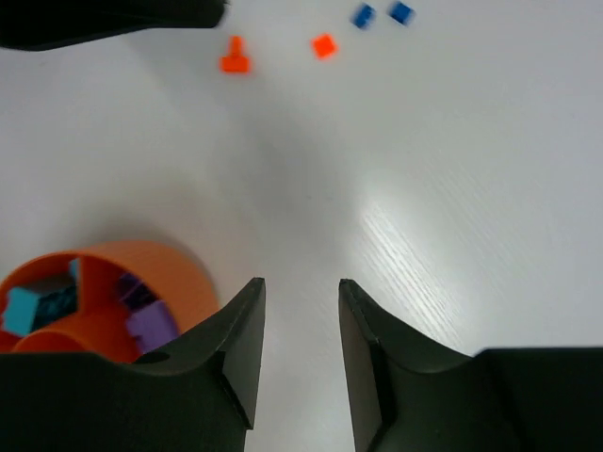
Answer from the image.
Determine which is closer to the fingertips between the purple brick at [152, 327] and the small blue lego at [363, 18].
purple brick
